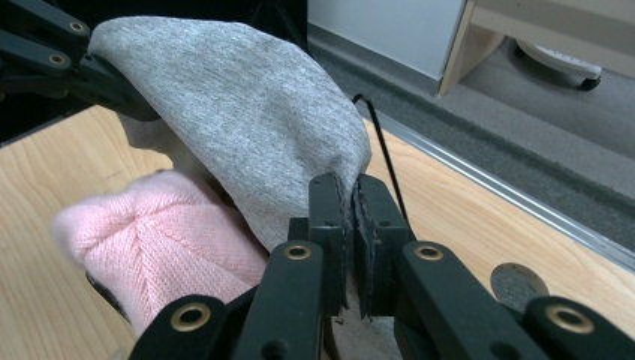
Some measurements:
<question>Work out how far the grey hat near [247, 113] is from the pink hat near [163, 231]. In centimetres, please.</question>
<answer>Just about 5.3 cm.</answer>
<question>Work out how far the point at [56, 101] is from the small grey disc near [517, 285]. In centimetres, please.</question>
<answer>Just about 158.1 cm.</answer>
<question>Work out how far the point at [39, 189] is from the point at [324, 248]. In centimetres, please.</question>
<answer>Just about 43.7 cm.</answer>
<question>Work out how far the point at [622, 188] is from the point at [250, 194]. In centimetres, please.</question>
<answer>Just about 141.4 cm.</answer>
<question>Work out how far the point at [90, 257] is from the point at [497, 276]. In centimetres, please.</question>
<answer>Just about 31.7 cm.</answer>
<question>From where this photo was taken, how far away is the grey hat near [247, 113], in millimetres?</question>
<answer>Roughly 120 mm from the viewpoint.</answer>
